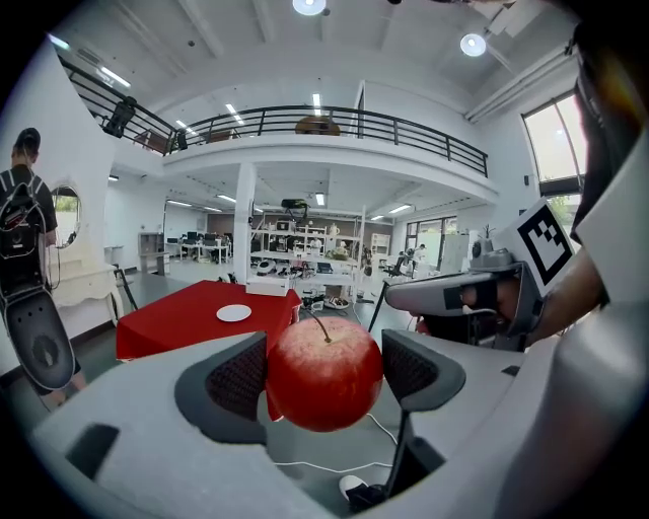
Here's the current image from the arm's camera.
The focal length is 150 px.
Camera-to-surface at (362, 305) range in m? Round it.
Answer: Roughly 2.6 metres.
How far away from the viewer does the surface at (459, 262) sit in m? Round it.
Answer: Roughly 3.2 metres from the viewpoint.
As seen in the photo, which lies farther from the camera: the surface at (397, 233) or the surface at (259, 165)?
Answer: My answer is the surface at (397, 233).
How far back from the lens is the surface at (197, 165) in m? Round it.
Answer: 2.3 metres or so.
In this picture, how far from the camera is the surface at (211, 189) in m? Round it.
Answer: About 4.2 metres.
distance from camera to the surface at (221, 317) in m? Round it.
Answer: I'd say 0.6 metres.
The surface at (211, 189) to the surface at (397, 233), how far in m? Round it.
Answer: It comes to 7.2 metres.
